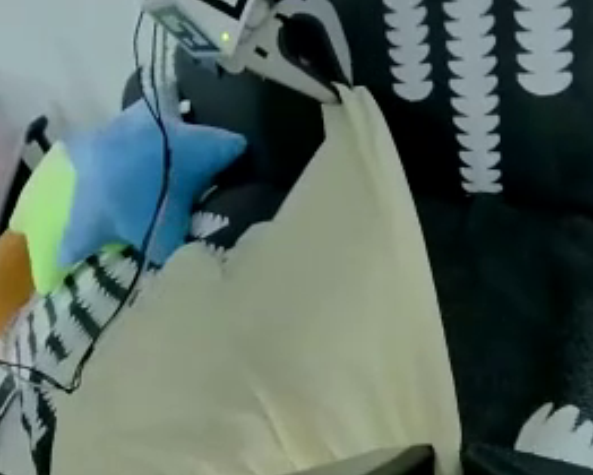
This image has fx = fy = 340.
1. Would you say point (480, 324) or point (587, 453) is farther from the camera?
Between point (587, 453) and point (480, 324), the one that lies farther from the camera is point (480, 324).
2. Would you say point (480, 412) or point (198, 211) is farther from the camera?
Between point (198, 211) and point (480, 412), the one that lies farther from the camera is point (198, 211).
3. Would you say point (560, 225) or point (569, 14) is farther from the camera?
Between point (569, 14) and point (560, 225), the one that lies farther from the camera is point (560, 225).
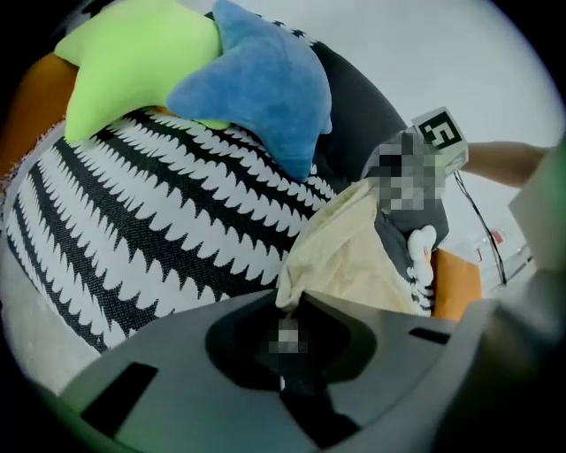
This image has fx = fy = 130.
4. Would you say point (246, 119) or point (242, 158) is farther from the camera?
Between point (242, 158) and point (246, 119), the one that lies farther from the camera is point (242, 158).
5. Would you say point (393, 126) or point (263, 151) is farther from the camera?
Between point (263, 151) and point (393, 126), the one that lies farther from the camera is point (393, 126).
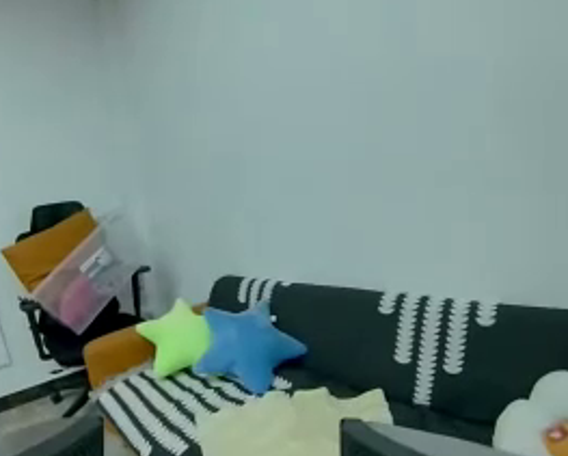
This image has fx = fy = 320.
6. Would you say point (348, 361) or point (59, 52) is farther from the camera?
Between point (59, 52) and point (348, 361), the one that lies farther from the camera is point (59, 52).
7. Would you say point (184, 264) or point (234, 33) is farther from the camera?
Between point (234, 33) and point (184, 264), the one that lies farther from the camera is point (184, 264).
